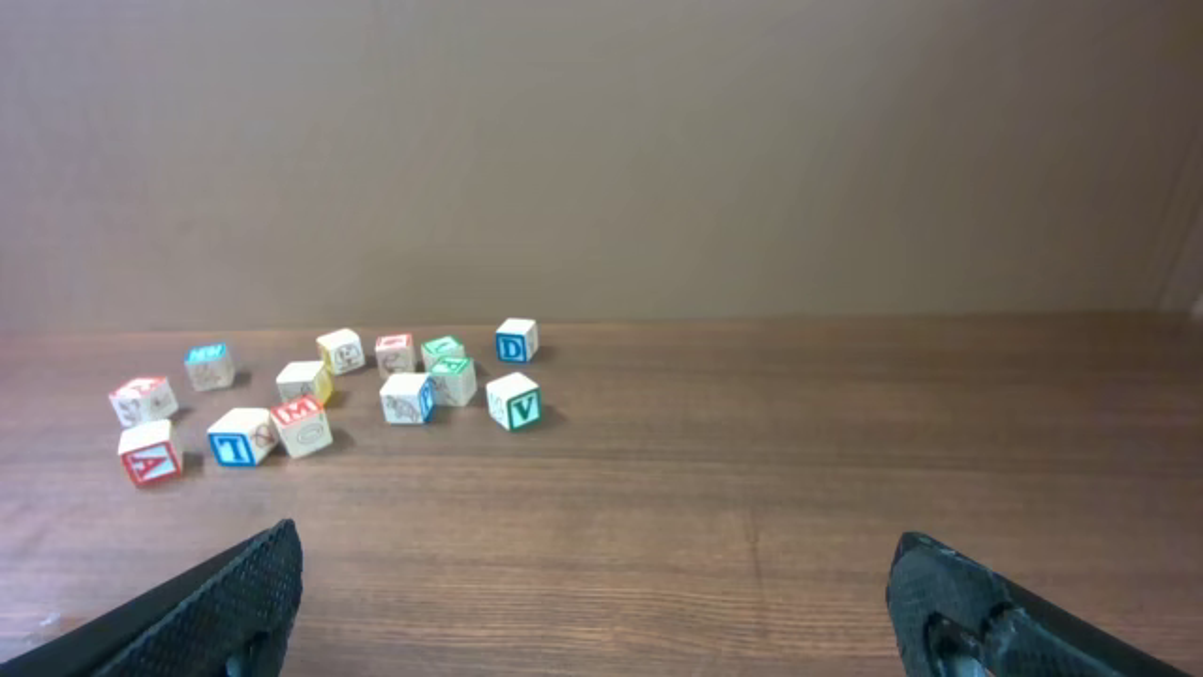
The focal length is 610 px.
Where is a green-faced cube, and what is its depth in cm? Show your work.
Pixel: (515, 397)
Opposite edges: (489, 410), (541, 392)
Size in pixels = √((541 - 489)² + (410 - 392)²) = 55 px
Physical size ≈ 4.2 cm
Distance = focal length · physical size / size in pixels = 610 · 4.2 / 55 = 46.6 cm
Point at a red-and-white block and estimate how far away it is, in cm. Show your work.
Pixel: (147, 448)
Opposite edges: (143, 423), (157, 482)
Size in pixels = √((157 - 143)² + (482 - 423)²) = 61 px
Physical size ≈ 4.3 cm
Distance = focal length · physical size / size in pixels = 610 · 4.3 / 61 = 43.0 cm
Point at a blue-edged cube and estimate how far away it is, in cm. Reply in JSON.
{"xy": [519, 330], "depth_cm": 54.8}
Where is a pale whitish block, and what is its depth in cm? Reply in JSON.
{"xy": [143, 403], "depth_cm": 48.0}
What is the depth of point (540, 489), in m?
0.396
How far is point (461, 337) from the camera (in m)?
0.613
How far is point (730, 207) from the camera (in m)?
0.576
